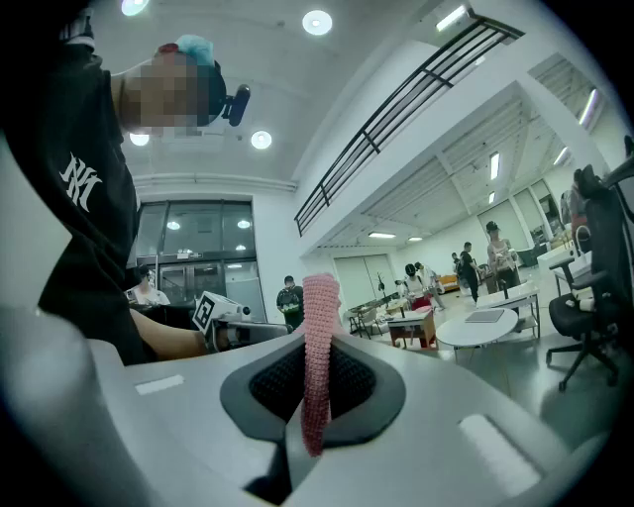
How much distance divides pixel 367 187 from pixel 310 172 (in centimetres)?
242.7

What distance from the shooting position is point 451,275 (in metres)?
4.732

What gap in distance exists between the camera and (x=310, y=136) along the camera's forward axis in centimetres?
332.8

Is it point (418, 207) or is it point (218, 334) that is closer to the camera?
point (218, 334)

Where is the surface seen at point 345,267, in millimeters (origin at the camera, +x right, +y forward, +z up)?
(1010, 5258, -430)

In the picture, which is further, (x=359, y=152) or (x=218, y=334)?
(x=359, y=152)

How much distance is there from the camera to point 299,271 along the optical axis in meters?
4.180

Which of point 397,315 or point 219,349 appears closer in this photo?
point 219,349

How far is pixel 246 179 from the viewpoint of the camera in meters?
3.877

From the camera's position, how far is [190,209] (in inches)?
134.72

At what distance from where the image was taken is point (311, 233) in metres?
3.696

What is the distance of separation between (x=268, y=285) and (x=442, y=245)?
6894 mm

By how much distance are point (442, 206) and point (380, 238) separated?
228.8cm

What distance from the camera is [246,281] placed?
361.2cm

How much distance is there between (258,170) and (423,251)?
734.5 cm

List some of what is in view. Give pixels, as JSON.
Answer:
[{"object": "cloth", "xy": [319, 328]}]

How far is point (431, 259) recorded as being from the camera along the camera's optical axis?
5682 mm

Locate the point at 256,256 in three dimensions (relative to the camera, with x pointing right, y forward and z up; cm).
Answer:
(-165.7, 389.0, -3.0)
